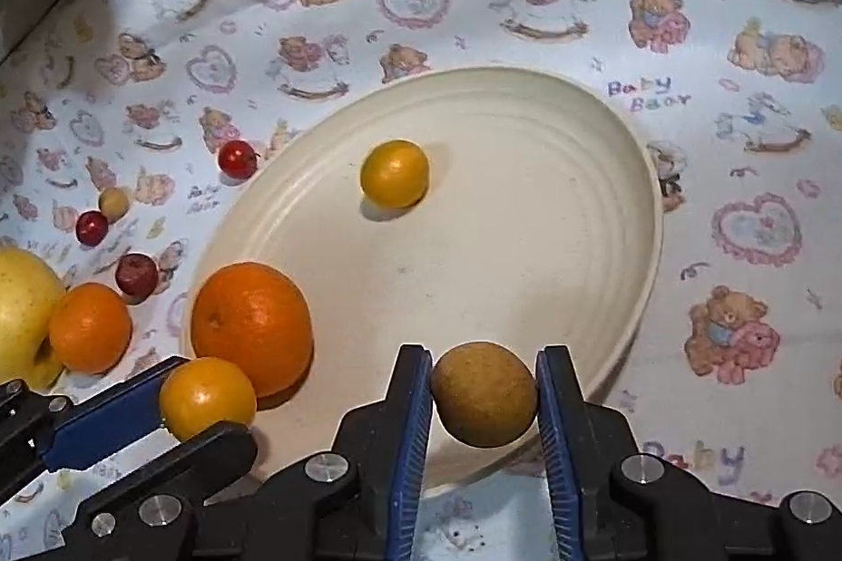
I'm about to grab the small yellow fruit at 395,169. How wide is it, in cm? ~2.8 cm
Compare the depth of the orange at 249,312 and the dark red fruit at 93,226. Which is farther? The dark red fruit
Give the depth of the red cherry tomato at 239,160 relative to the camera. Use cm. ~30.3 cm
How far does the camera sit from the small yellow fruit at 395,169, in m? ~0.224 m
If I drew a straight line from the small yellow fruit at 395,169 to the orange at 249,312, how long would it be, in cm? ~8.3 cm
